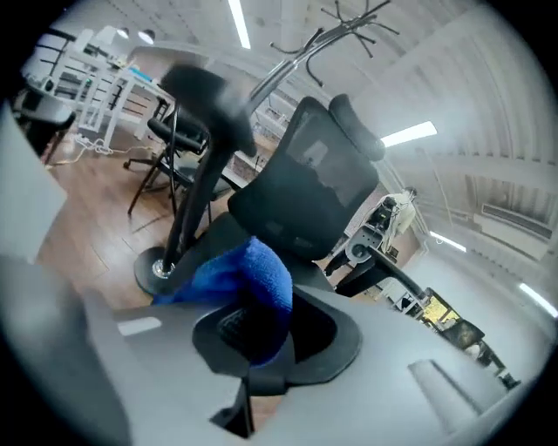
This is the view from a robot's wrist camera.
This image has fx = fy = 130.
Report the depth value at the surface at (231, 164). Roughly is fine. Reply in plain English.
From the lens, the surface at (231, 164) is about 267cm away.

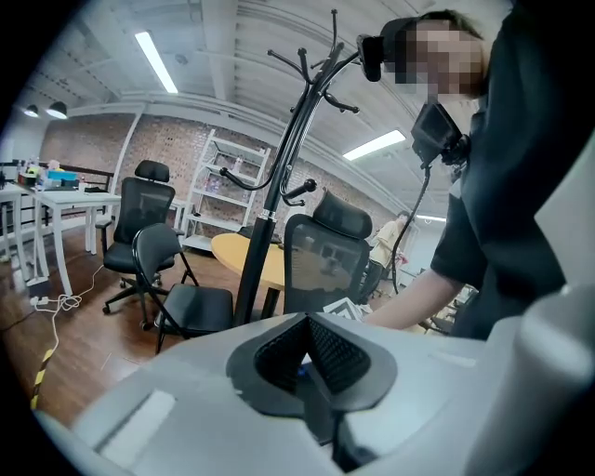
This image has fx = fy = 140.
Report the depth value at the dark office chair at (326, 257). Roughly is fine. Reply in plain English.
From the lens, the dark office chair at (326, 257) is about 57cm away.

